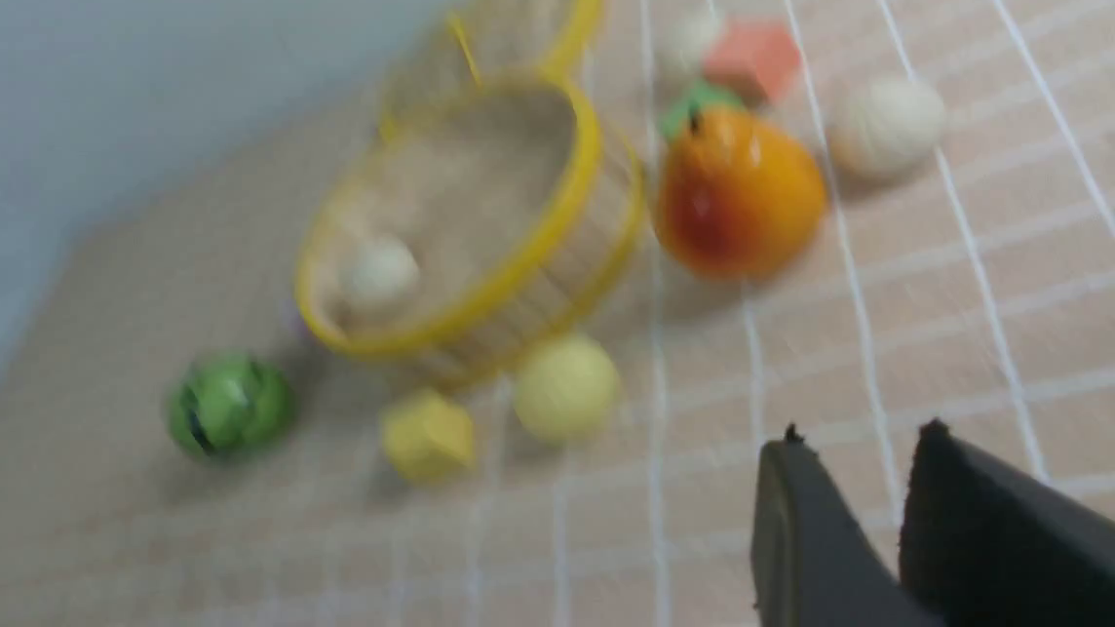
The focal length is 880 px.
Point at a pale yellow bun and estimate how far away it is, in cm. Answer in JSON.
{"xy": [566, 388], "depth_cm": 41.0}
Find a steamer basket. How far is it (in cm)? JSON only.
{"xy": [574, 169], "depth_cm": 44.6}
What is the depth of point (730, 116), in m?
0.37
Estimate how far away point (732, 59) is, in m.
0.46
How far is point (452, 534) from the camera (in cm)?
44.3
